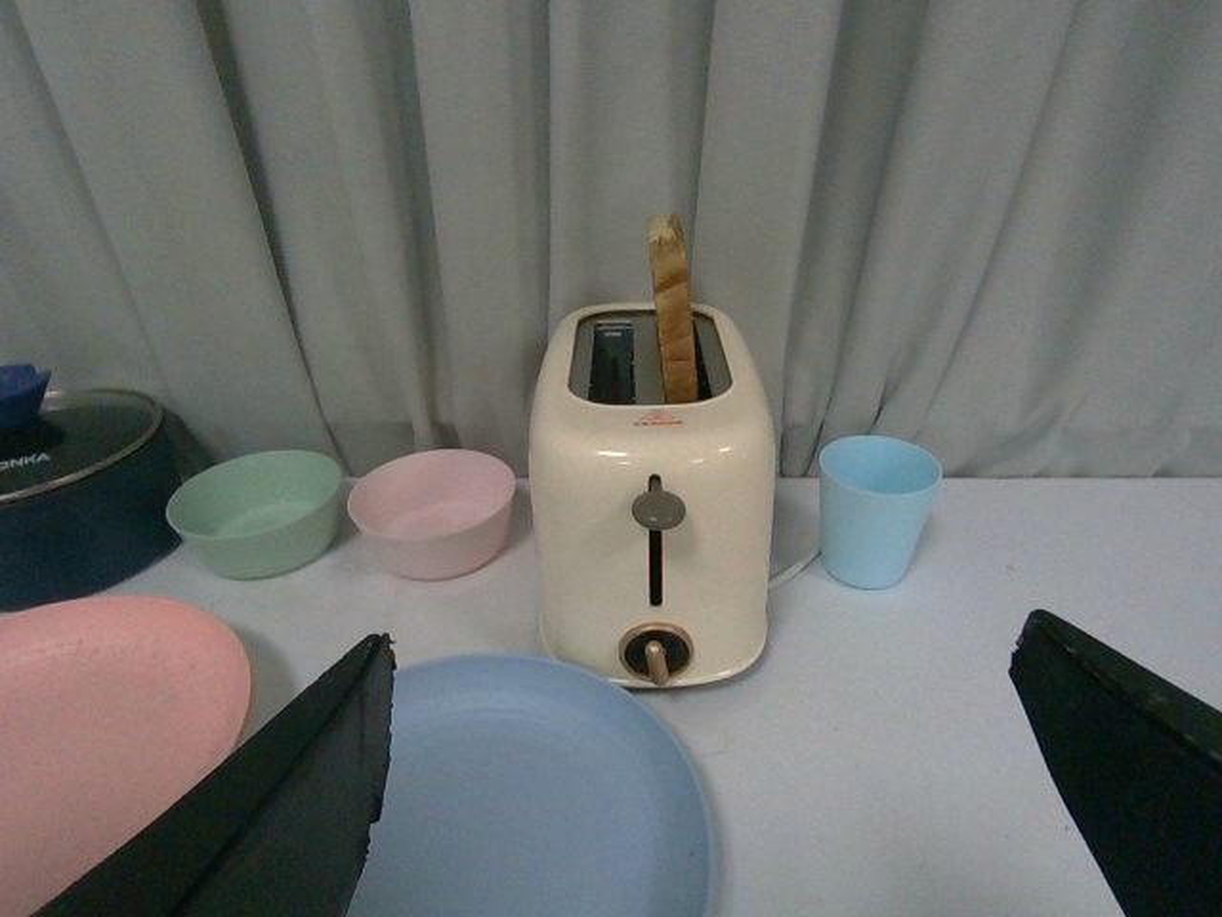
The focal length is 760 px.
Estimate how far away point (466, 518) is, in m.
0.585
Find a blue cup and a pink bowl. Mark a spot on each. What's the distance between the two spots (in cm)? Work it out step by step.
Blue cup: pixel (879, 509), depth ≈ 46.5 cm
Pink bowl: pixel (434, 512), depth ≈ 59.3 cm
Difference in the image plane ≈ 30.2 cm
Depth difference = 59.3 - 46.5 = 12.8 cm
Distance = √(difference in the image plane² + depth difference²) = √(30.2² + 12.8²) = 32.8 cm
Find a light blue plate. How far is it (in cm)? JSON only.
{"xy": [537, 784], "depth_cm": 38.0}
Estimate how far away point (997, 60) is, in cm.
44.0
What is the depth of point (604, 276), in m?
0.524
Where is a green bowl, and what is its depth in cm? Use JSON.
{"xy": [254, 509], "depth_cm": 59.2}
